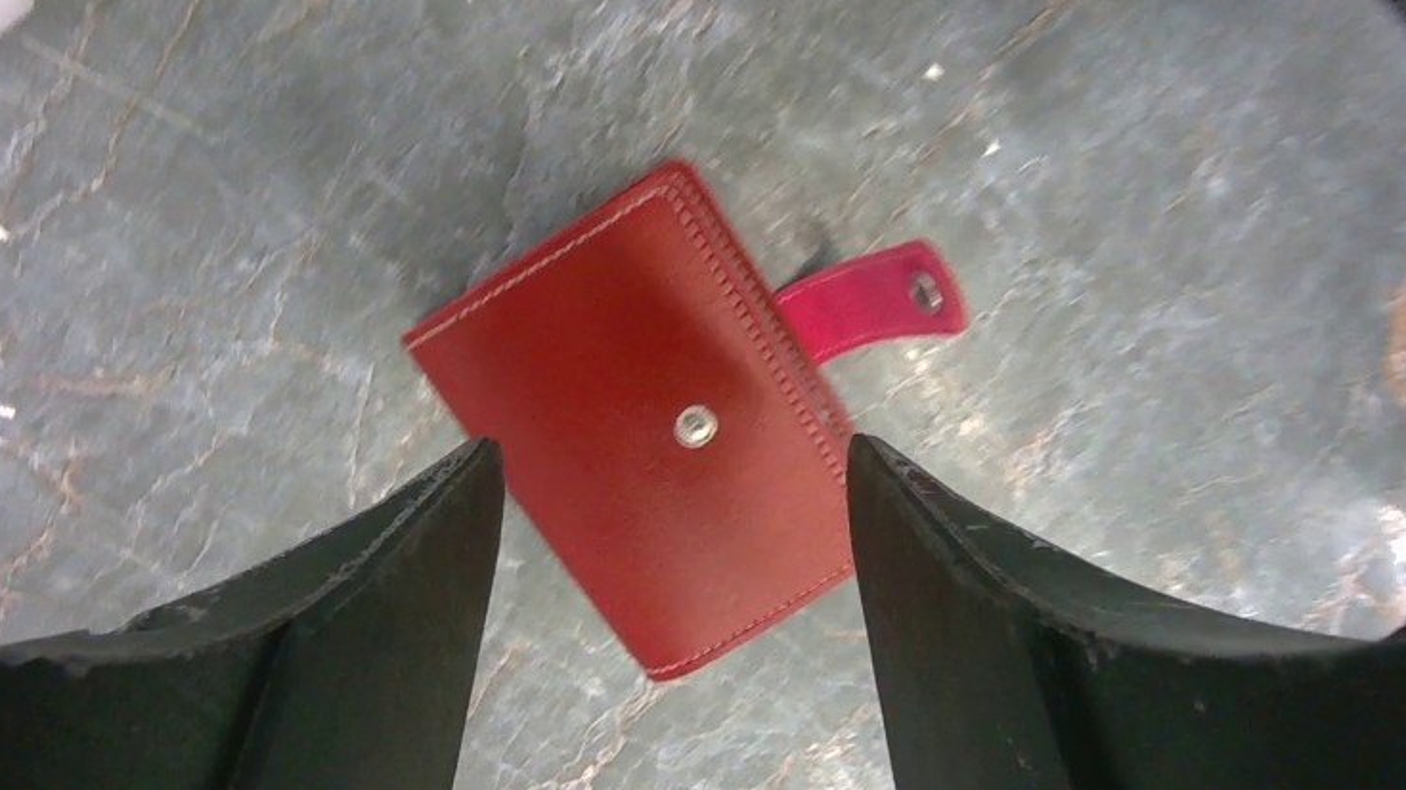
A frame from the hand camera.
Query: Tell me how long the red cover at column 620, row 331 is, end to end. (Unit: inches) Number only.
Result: 4.0
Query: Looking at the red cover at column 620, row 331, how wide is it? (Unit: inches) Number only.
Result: 2.9
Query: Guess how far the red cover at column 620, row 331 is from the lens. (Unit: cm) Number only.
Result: 18.2
